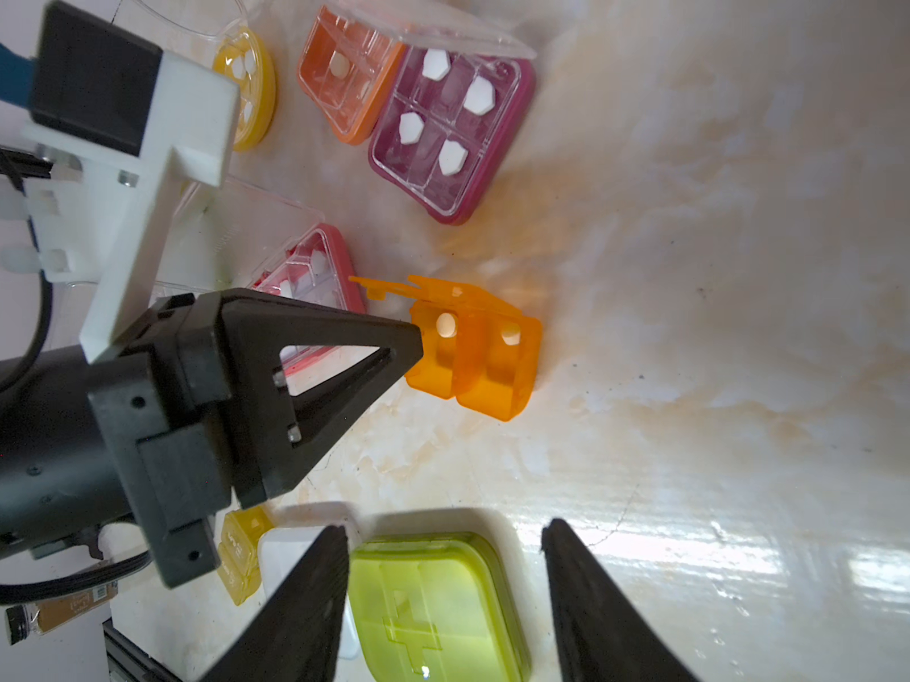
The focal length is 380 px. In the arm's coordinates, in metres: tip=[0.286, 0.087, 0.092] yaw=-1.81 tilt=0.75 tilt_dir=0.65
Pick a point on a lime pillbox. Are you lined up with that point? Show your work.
Lime pillbox: at (432, 602)
Where the gripper would land if lowered vertically: (567, 454)
Offset right in the picture ≈ -0.058 m
Offset up in the picture ≈ -0.073 m
Picture right, in the arm's axes = (cos(yaw), sin(yaw)) = (cos(-1.81), sin(-1.81)) = (-0.237, -0.972)
Picture up, in the arm's axes = (-sin(yaw), cos(yaw)) = (0.972, -0.237)
Move = offset right × picture right + offset up × picture up = -0.058 × (-0.237, -0.972) + (-0.073) × (0.972, -0.237) = (-0.057, 0.074) m
Target = tip + move = (0.286, 0.087) + (-0.057, 0.074) = (0.229, 0.161) m
Distance to move = √((-0.057)² + 0.074²) = 0.093 m
Lined up (within 0.02 m)? 0.093 ≥ 0.02, so no
